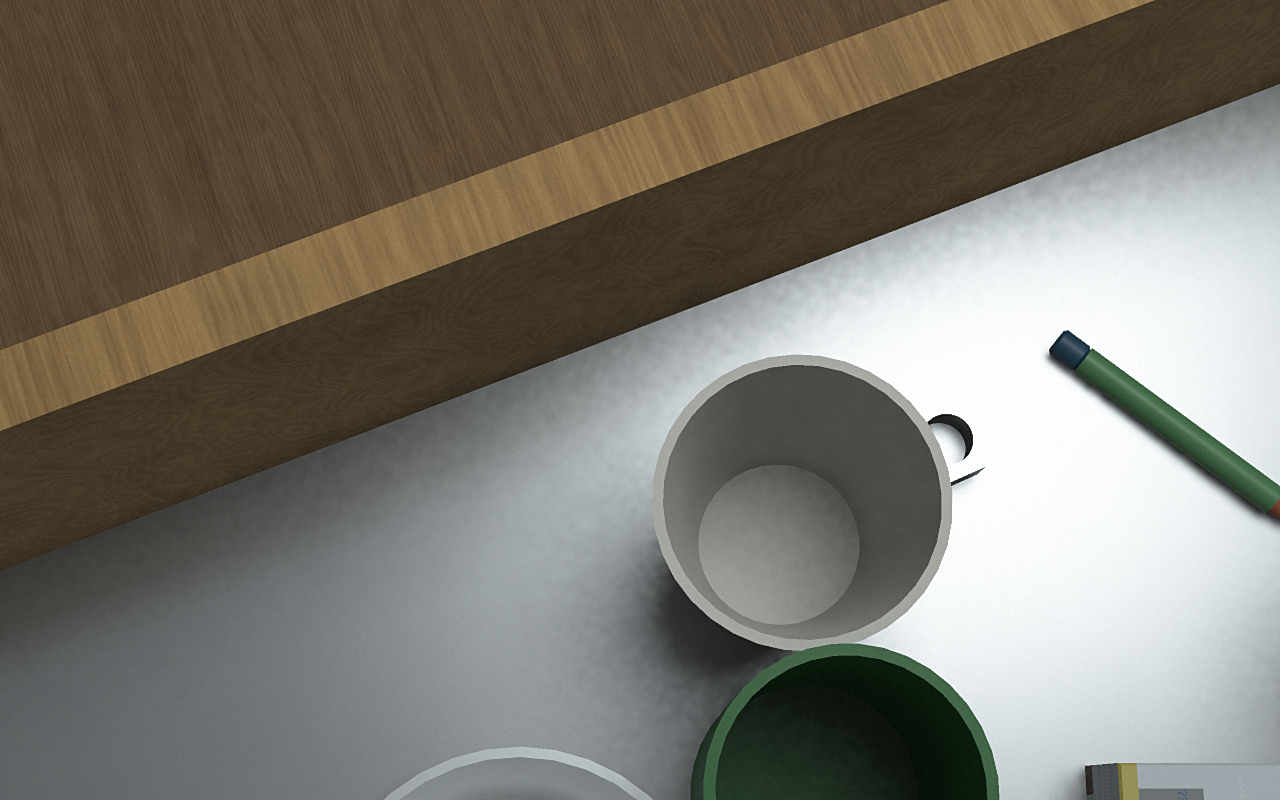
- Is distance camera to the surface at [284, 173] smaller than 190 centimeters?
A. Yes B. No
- A
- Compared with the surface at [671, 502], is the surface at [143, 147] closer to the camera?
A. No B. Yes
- A
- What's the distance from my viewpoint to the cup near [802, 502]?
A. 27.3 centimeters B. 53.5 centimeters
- B
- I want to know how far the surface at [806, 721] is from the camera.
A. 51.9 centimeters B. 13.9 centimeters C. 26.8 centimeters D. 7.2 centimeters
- A
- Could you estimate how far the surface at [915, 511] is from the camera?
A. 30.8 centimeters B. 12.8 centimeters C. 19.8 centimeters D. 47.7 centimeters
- D
